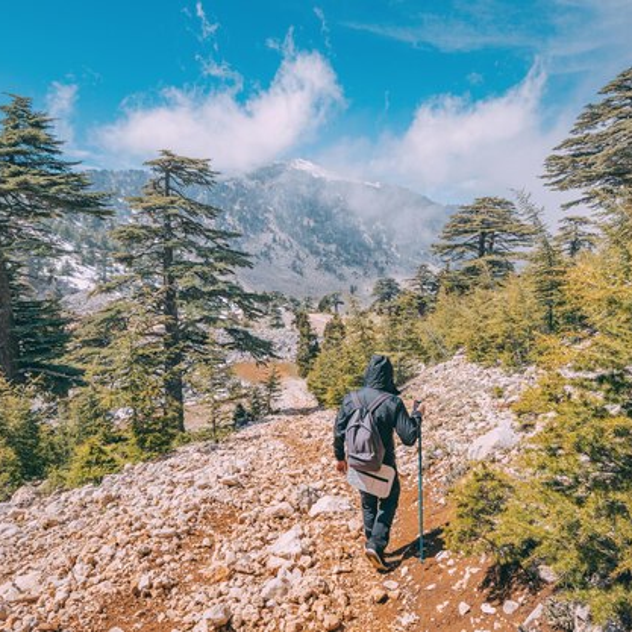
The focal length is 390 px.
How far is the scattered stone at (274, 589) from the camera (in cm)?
384.4
